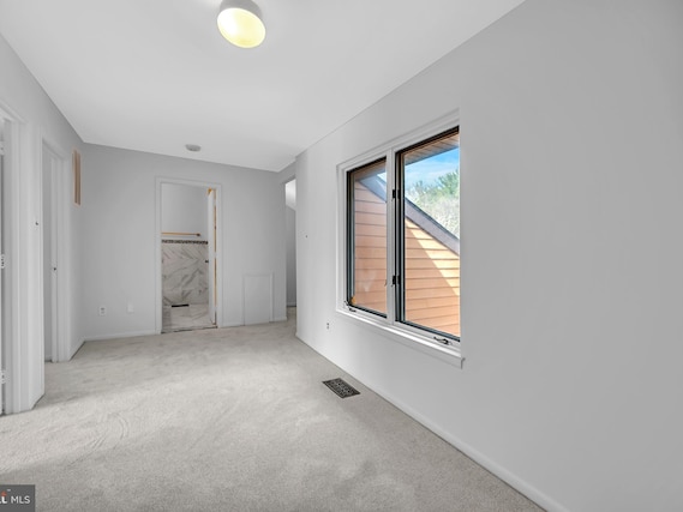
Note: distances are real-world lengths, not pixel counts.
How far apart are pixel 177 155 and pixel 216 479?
4.09 metres

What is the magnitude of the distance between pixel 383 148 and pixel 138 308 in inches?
151

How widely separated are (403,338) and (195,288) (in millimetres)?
6095

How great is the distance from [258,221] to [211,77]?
293 cm

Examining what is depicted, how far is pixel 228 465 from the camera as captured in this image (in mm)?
1776

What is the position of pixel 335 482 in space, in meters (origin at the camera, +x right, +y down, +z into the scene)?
(-0.03, 1.13, 1.66)

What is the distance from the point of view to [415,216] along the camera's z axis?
2.57 m

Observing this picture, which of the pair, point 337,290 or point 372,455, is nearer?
point 372,455

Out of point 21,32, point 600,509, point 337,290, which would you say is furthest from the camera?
point 337,290

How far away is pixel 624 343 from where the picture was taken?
1.30 m

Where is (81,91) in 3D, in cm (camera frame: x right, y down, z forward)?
(-210, -132, 265)

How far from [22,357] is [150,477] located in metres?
1.49

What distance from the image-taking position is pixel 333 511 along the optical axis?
58.2 inches

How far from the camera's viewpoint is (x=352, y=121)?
3.05m

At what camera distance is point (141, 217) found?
4409mm

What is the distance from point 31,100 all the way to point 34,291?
4.62ft

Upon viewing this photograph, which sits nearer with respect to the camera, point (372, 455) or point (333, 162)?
point (372, 455)

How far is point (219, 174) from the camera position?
4861mm

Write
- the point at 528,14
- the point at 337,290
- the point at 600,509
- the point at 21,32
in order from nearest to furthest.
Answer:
the point at 600,509 < the point at 528,14 < the point at 21,32 < the point at 337,290

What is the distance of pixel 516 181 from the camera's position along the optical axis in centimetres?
169

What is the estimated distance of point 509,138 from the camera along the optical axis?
172 cm

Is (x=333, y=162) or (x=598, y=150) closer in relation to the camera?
(x=598, y=150)

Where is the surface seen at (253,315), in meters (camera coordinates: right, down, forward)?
(-1.37, 0.93, 5.17)
